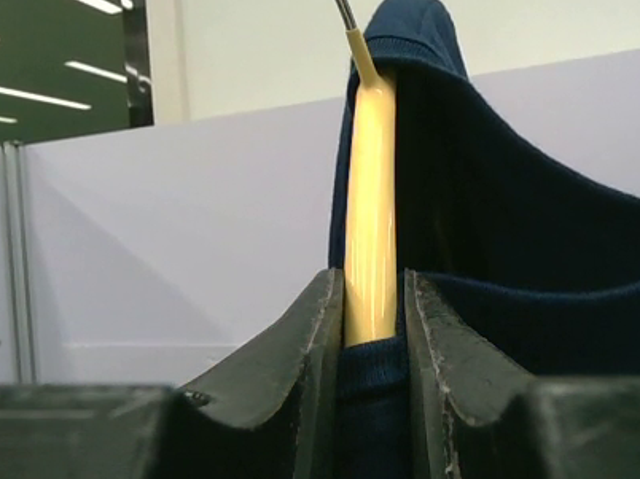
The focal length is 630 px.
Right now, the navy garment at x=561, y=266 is 68 mm from the gripper tips.
